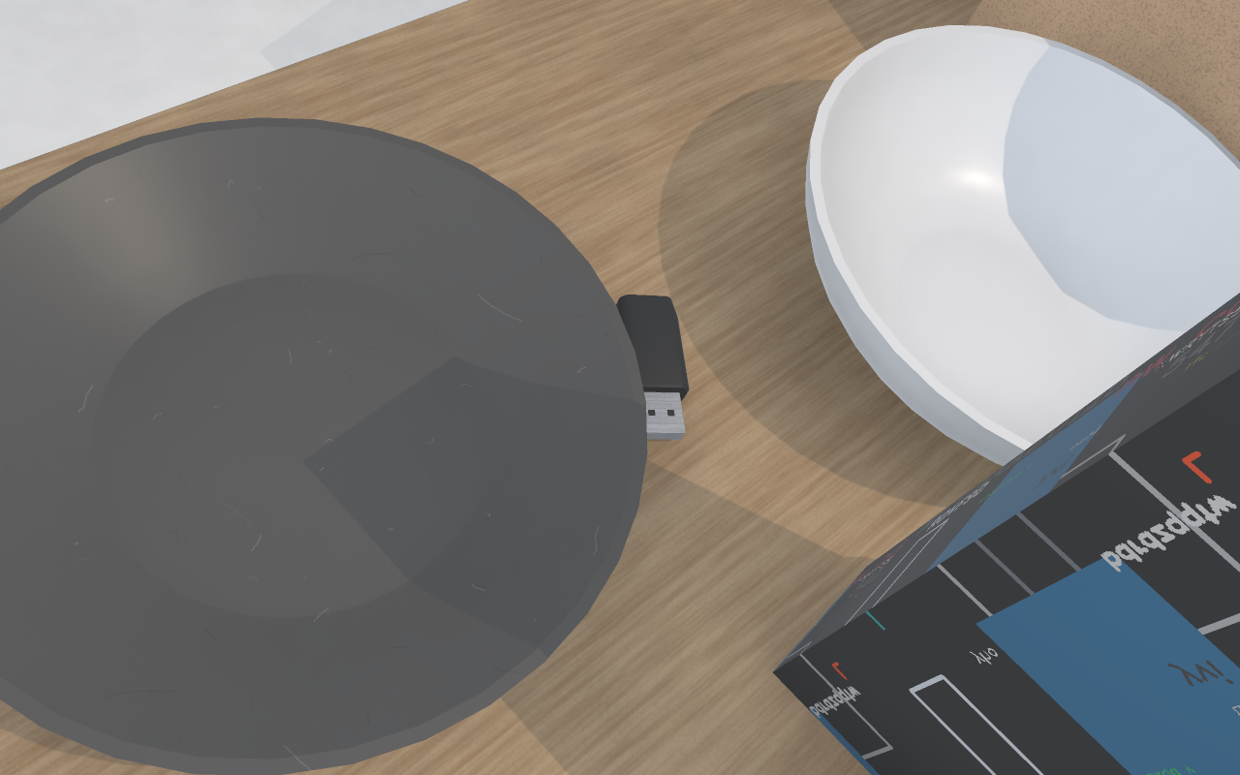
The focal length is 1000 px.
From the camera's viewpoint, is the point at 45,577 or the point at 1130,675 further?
the point at 45,577

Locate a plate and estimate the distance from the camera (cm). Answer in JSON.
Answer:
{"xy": [296, 446], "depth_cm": 23.9}

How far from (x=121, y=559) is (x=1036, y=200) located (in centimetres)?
29.1

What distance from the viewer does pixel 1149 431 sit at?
0.130 metres

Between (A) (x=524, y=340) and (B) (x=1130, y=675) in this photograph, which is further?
(A) (x=524, y=340)

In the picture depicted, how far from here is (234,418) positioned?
238 mm

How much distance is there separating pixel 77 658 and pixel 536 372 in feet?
0.388

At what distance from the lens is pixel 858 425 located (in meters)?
0.286

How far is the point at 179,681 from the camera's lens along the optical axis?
199mm

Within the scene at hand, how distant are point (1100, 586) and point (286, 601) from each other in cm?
16.3

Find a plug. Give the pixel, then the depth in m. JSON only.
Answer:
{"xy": [658, 361], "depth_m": 0.267}

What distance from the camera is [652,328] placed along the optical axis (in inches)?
10.72

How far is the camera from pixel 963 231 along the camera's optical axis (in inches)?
12.92

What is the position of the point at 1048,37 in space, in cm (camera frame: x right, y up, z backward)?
(15.3, 12.5, -35.7)

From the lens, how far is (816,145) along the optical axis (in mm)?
269

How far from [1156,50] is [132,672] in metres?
0.340

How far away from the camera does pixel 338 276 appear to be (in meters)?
0.264

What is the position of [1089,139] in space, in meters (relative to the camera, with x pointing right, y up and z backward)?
(0.154, 0.082, -0.330)
